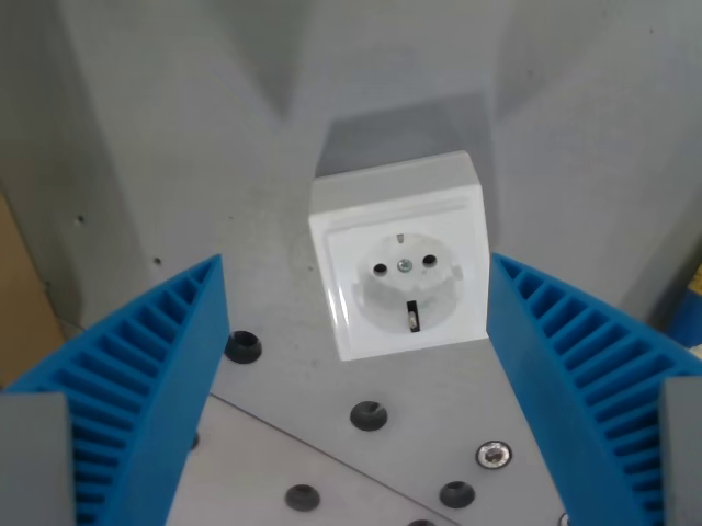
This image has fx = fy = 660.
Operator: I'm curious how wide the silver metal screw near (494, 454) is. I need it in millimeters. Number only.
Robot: 17
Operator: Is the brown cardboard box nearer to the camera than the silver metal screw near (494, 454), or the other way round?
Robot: brown cardboard box
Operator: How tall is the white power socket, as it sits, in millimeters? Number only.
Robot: 52
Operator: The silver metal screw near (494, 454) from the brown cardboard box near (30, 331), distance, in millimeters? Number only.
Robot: 222
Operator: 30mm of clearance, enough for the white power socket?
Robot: No
